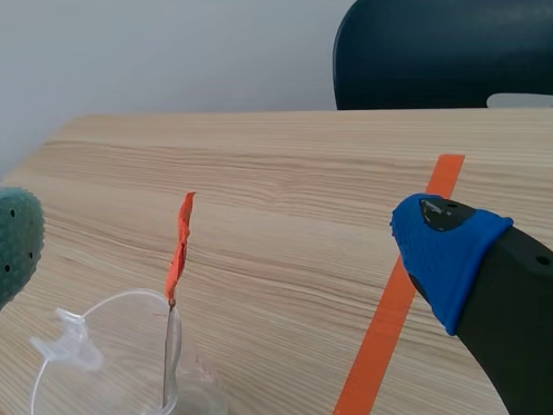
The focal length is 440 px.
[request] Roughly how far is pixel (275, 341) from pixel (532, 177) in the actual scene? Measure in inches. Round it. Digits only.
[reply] 9
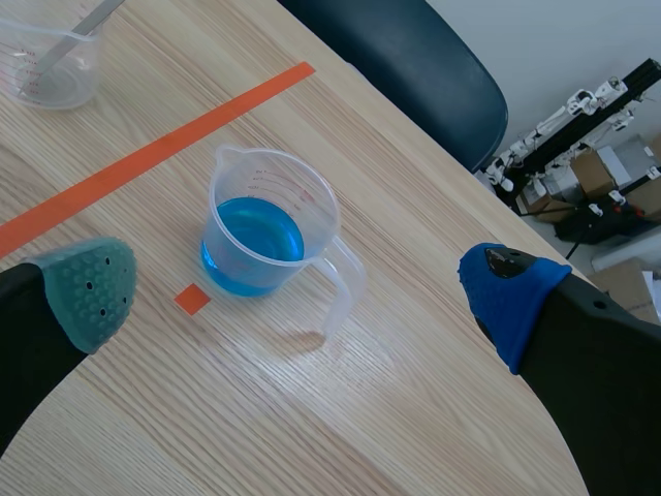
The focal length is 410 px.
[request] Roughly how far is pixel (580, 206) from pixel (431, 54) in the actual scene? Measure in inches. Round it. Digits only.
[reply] 82
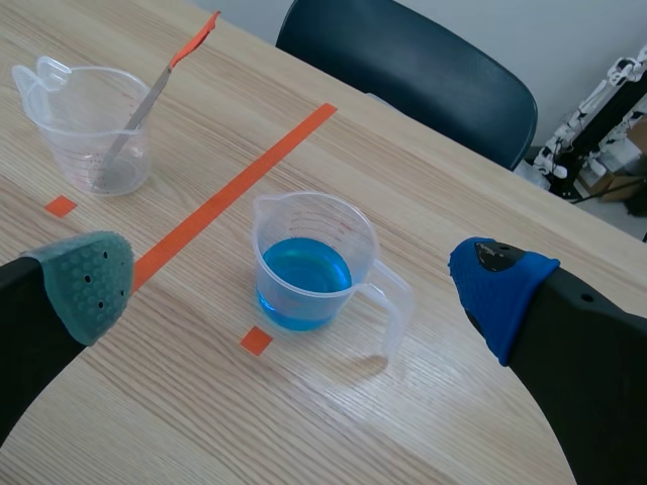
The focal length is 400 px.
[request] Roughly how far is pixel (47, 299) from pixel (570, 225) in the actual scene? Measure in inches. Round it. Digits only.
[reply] 22
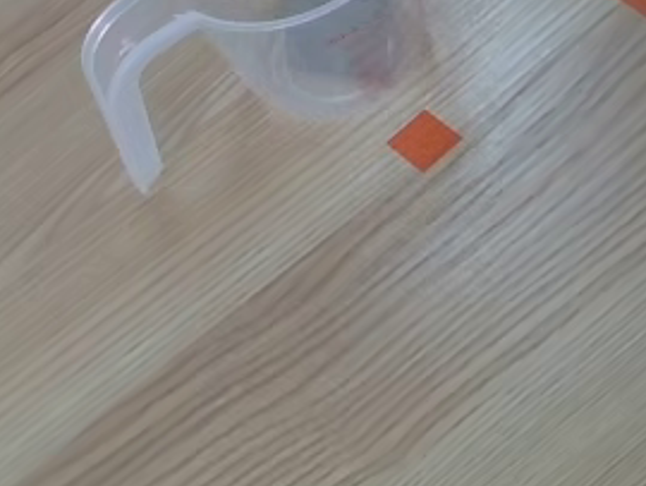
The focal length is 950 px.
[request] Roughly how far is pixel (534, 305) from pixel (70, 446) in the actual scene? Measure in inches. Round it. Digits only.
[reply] 7
